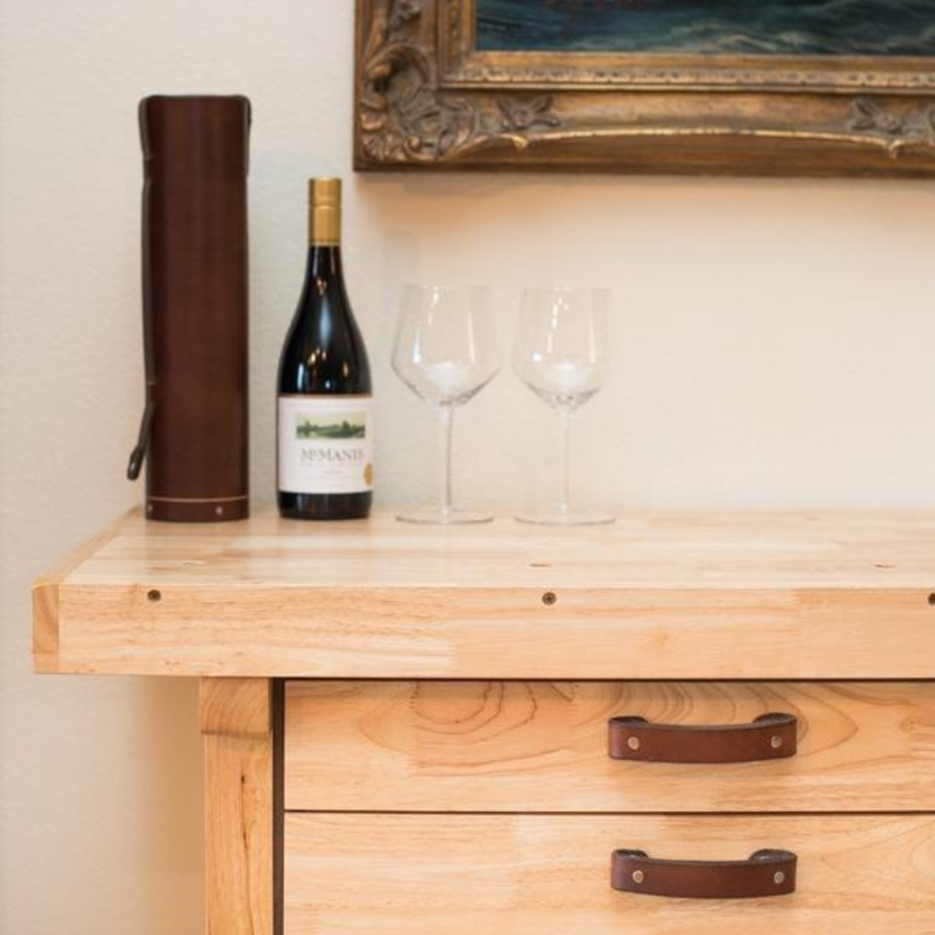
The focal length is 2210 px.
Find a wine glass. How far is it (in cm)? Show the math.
Pixel: (562, 371)
Edges: (562, 289), (565, 524)
Size in pixels = √((565 − 562)² + (524 − 289)²) = 235 px
Real size ≈ 20.6 cm
Distance = focal length × real size / size in pixels = 2210 × 20.6 / 235 = 193.7 cm
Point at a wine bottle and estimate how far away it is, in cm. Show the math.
Pixel: (324, 386)
Edges: (324, 178), (324, 518)
Size in pixels = 518 − 178 = 340 px
Real size ≈ 29.7 cm
Distance = focal length × real size / size in pixels = 2210 × 29.7 / 340 = 193.1 cm
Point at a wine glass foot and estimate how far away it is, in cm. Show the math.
Pixel: (566, 517)
Edges: (516, 517), (615, 517)
Size in pixels = 615 − 516 = 99 px
Real size ≈ 8.8 cm
Distance = focal length × real size / size in pixels = 2210 × 8.8 / 99 = 196.4 cm
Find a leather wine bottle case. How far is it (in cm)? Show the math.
Pixel: (195, 309)
Edges: (195, 97), (195, 519)
Size in pixels = 519 − 97 = 422 px
Real size ≈ 36.3 cm
Distance = focal length × real size / size in pixels = 2210 × 36.3 / 422 = 190.1 cm
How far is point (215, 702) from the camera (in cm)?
164.3
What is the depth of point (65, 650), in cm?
162.2
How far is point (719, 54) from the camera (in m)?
2.04
